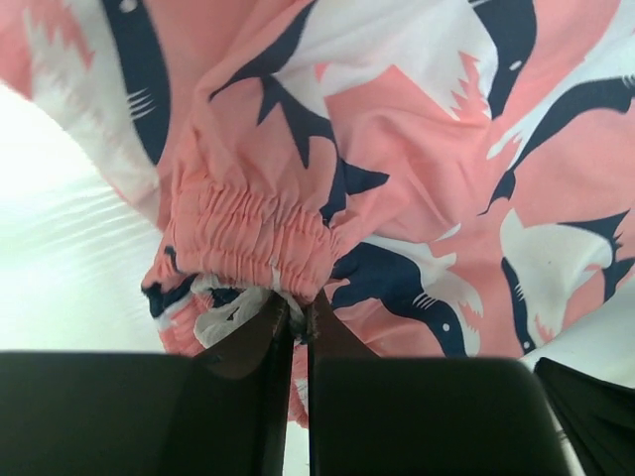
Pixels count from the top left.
> How far away does the shorts at x=417, y=149 sit from the point where this was shot?
Roughly 0.174 meters from the viewpoint.
